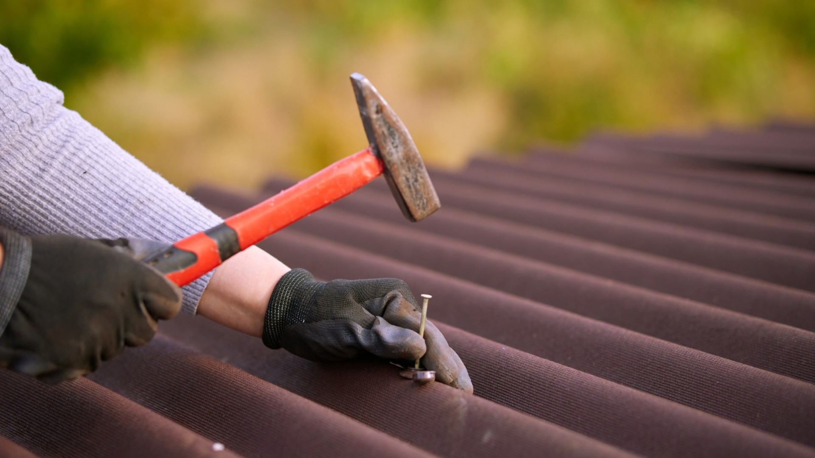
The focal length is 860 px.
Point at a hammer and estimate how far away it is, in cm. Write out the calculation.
Location: (315, 193)
Endpoints: (161, 271), (412, 142)
Size in the image = √((412 - 161)² + (271 - 142)²) = 282 px
Physical size ≈ 21.6 cm
Depth = focal length · physical size / size in the image = 860 · 21.6 / 282 = 65.9 cm
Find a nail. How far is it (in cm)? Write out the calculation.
Location: (423, 320)
Endpoints: (417, 368), (426, 294)
Size in the image = √((426 - 417)² + (368 - 294)²) = 75 px
Physical size ≈ 5.8 cm
Depth = focal length · physical size / size in the image = 860 · 5.8 / 75 = 66.5 cm
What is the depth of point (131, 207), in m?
0.726
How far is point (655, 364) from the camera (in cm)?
71.7
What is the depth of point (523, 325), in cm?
80.6
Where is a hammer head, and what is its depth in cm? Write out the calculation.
Location: (395, 153)
Endpoints: (356, 73), (426, 215)
Size in the image = √((426 - 356)² + (215 - 73)²) = 158 px
Physical size ≈ 12.3 cm
Depth = focal length · physical size / size in the image = 860 · 12.3 / 158 = 66.9 cm
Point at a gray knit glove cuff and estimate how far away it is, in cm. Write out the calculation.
Location: (288, 304)
Endpoints: (265, 345), (307, 270)
Size in the image = √((307 - 265)² + (345 - 270)²) = 86 px
Physical size ≈ 7.0 cm
Depth = focal length · physical size / size in the image = 860 · 7.0 / 86 = 70.0 cm
